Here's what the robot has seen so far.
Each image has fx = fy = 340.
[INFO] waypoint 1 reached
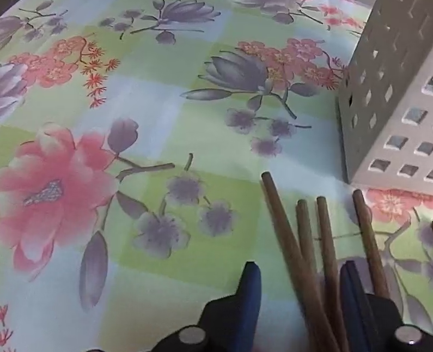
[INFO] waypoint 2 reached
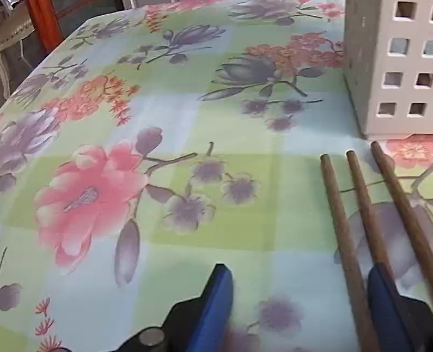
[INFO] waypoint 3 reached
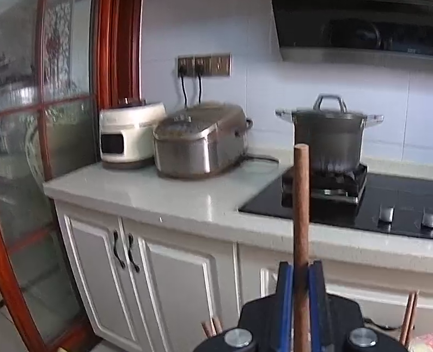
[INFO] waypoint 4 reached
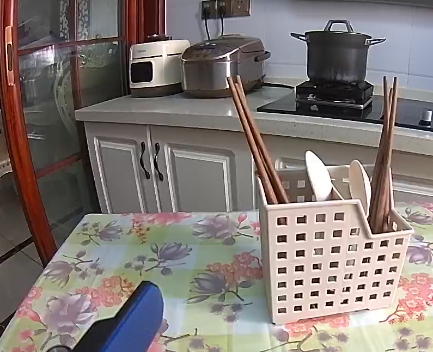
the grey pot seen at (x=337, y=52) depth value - 34.8 inches.
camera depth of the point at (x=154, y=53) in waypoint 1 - 9.0 inches.
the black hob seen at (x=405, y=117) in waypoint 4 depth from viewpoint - 30.4 inches.
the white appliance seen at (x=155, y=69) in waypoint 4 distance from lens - 49.7 inches.
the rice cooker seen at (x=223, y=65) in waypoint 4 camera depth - 43.6 inches.
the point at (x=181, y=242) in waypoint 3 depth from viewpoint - 34.2 inches.
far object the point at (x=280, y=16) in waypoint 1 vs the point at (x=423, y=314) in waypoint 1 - The point at (x=280, y=16) in waypoint 1.
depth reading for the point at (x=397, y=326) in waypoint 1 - 2.9 inches.
